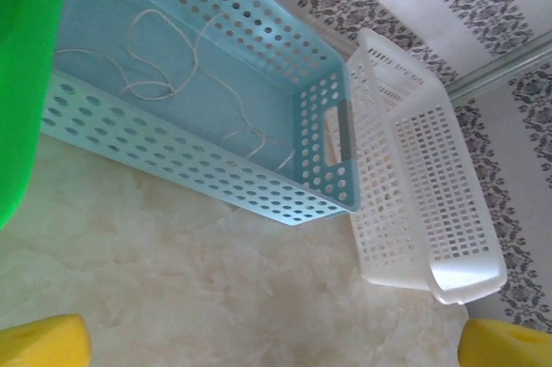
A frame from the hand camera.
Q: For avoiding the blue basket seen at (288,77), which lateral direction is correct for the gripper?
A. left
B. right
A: A
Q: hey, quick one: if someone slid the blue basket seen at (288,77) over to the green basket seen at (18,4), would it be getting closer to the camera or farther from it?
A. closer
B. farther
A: A
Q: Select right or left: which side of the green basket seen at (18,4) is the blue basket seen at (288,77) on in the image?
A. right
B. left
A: A
